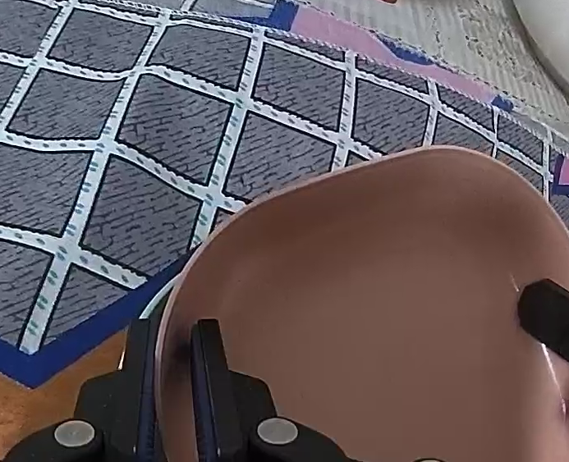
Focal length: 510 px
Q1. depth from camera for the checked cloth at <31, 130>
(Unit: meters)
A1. 0.160 meters

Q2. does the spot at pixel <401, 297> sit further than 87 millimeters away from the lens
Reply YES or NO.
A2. YES

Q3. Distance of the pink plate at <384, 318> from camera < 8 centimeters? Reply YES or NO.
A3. NO

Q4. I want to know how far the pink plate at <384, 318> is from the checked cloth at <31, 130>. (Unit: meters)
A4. 0.136 meters

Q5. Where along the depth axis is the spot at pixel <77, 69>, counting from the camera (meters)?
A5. 0.178 meters

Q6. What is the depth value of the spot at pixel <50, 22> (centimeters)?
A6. 18.7 centimeters

